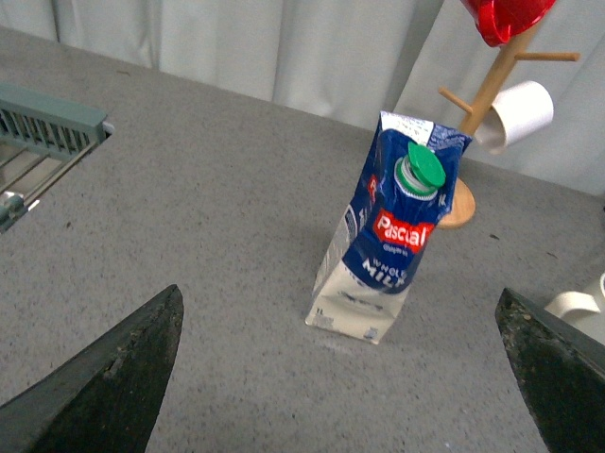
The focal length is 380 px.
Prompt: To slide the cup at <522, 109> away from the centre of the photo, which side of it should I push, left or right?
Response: left

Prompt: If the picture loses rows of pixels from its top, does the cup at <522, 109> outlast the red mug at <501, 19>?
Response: yes

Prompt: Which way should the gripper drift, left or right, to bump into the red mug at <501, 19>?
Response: right

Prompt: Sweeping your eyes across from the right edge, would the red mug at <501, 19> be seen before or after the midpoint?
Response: before

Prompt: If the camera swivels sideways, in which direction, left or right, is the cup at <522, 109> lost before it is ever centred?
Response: left

